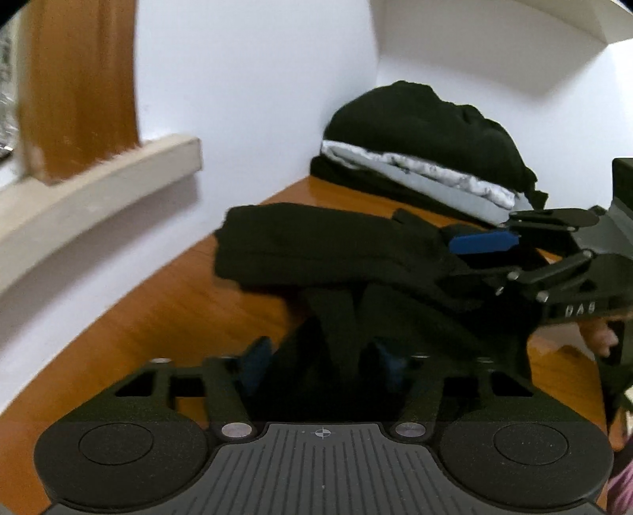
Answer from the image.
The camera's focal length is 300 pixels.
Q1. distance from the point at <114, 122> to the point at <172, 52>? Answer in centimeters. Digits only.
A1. 8.6

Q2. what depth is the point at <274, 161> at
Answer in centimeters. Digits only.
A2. 35.7

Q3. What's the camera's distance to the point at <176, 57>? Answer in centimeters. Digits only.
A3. 17.0

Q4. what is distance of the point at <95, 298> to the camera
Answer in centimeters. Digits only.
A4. 17.3

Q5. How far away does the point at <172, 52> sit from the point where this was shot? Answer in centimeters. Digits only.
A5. 16.4

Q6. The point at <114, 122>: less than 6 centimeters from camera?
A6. nope

